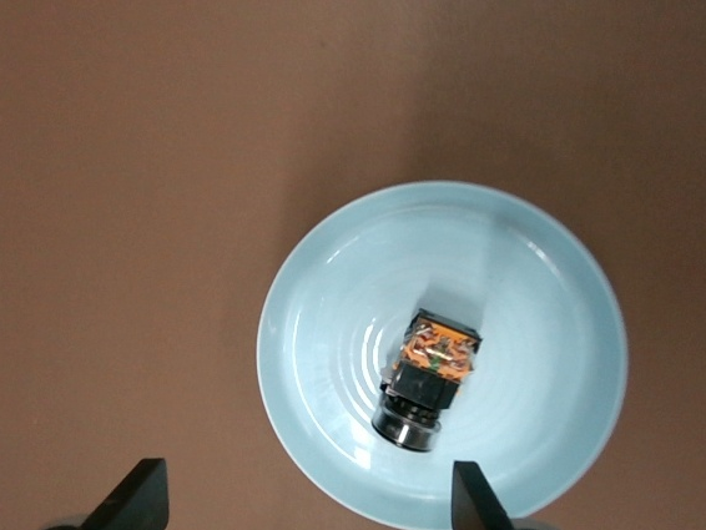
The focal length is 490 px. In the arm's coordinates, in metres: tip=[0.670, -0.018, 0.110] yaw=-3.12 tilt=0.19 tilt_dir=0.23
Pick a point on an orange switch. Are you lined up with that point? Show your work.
Orange switch: pixel (434, 380)
Where the gripper would land: (359, 391)
Gap right in the picture ≈ 0.041 m
Gap up in the picture ≈ 0.015 m
Picture right, in the arm's axes = (cos(yaw), sin(yaw)) = (cos(-3.12), sin(-3.12)) = (-1.000, -0.022)
Picture up, in the arm's axes = (-sin(yaw), cos(yaw)) = (0.022, -1.000)
Move = gap right × picture right + gap up × picture up = 0.041 × (-1.000, -0.022) + 0.015 × (0.022, -1.000) = (-0.041, -0.016) m
New position = tip + move = (0.670, -0.018) + (-0.041, -0.016) = (0.629, -0.034) m
Length of the move = √((-0.041)² + (-0.016)²) = 0.044 m
Lined up (within 0.02 m)? 0.044 ≥ 0.02, so no
